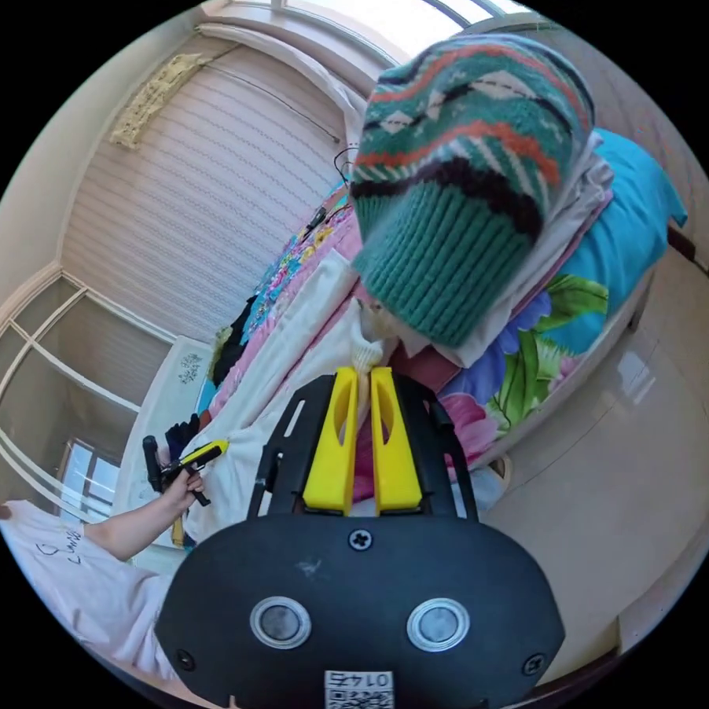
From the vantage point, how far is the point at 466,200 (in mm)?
93

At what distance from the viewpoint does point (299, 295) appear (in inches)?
21.43

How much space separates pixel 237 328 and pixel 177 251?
99.3cm

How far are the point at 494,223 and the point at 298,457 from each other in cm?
14.3

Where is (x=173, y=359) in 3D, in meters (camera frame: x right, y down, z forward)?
(-1.592, 0.023, 1.560)

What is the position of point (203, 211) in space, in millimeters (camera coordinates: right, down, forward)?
(-1155, -1109, 1265)

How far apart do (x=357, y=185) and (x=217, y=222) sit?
1784 millimetres

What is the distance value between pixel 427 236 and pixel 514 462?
0.623 meters

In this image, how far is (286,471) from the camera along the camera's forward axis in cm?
6.4

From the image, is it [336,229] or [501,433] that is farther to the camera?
[336,229]

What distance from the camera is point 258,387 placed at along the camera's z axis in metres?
0.505

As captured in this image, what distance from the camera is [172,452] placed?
67.4 cm

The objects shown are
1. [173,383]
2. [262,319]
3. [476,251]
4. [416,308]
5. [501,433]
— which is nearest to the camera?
[476,251]

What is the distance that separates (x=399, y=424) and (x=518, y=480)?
2.030 ft

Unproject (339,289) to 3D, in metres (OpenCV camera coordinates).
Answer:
(-0.027, -0.114, 0.379)

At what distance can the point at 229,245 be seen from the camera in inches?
59.13

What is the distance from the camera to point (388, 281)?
0.455ft

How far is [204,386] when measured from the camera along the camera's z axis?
1.561 m

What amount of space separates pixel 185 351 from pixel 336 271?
1.975 meters

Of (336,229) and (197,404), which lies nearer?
(336,229)

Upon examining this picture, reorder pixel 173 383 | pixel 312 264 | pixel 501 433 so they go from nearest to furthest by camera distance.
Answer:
pixel 501 433 < pixel 312 264 < pixel 173 383

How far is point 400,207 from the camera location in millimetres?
148

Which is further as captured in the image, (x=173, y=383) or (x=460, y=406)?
(x=173, y=383)
